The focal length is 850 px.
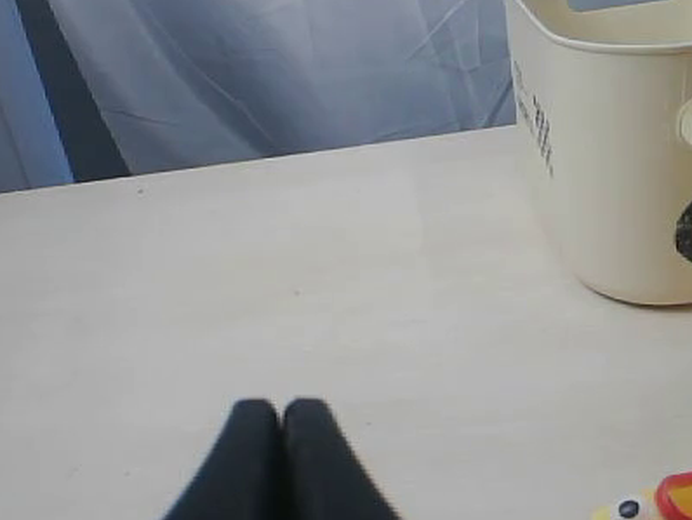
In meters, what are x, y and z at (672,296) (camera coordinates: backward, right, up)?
(-0.448, 0.162, -0.018)

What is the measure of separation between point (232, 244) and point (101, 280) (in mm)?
91

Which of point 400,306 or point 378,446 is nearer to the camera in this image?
point 378,446

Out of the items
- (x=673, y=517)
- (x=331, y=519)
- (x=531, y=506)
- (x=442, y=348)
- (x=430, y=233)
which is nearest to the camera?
(x=331, y=519)

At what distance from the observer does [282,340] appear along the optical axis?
0.479m

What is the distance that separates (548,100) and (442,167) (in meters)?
0.190

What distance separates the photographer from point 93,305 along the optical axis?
53.8 centimetres

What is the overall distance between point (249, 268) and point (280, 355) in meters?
0.100

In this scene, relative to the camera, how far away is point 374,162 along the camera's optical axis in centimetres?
66.6

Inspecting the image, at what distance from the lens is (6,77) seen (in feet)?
3.484

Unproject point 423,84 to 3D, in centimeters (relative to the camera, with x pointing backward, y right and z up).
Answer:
(-84.8, 7.6, 17.3)

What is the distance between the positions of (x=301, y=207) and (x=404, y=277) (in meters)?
0.127

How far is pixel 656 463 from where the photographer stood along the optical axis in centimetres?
37.2

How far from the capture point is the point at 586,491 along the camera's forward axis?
14.31 inches

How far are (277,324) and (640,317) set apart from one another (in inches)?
7.61

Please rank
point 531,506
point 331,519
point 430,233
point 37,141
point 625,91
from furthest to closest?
point 37,141, point 430,233, point 625,91, point 531,506, point 331,519

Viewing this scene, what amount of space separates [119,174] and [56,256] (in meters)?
0.485

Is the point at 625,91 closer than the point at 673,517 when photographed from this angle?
No

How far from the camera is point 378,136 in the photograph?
0.888m

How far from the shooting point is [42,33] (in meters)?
1.013

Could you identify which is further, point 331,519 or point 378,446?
point 378,446

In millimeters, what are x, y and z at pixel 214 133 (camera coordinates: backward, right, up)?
(-953, -148, 143)

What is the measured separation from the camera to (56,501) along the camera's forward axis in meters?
0.392
